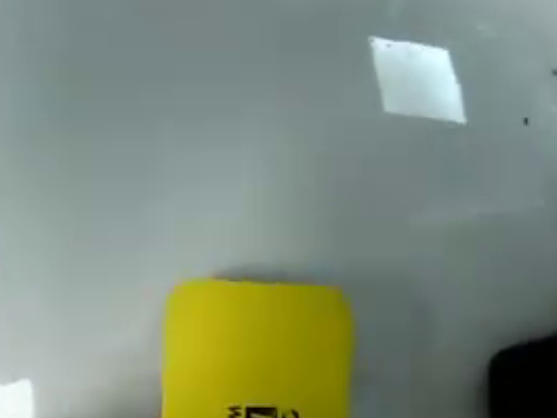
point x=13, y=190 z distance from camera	13 centimetres
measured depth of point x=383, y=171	16 centimetres
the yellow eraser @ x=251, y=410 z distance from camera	10 centimetres
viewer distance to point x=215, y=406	10 centimetres
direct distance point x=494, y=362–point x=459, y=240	5 centimetres
